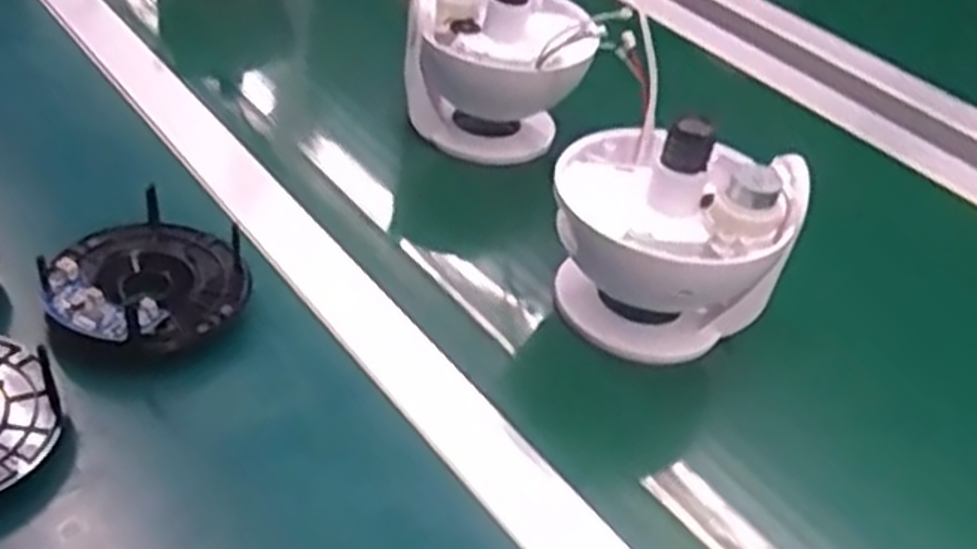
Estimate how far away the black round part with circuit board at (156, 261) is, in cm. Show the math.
Edges: (37, 270), (249, 270)
True span ≈ 10.9 cm
Apparent span = 249 − 37 = 212 px
Focal length ≈ 980 px
Depth = focal length × true span / apparent span = 980 × 10.9 / 212 = 50.4 cm
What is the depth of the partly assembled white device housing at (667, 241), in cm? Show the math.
Edges: (553, 198), (810, 198)
True span ≈ 13.3 cm
Apparent span = 810 − 553 = 257 px
Depth = focal length × true span / apparent span = 980 × 13.3 / 257 = 50.7 cm
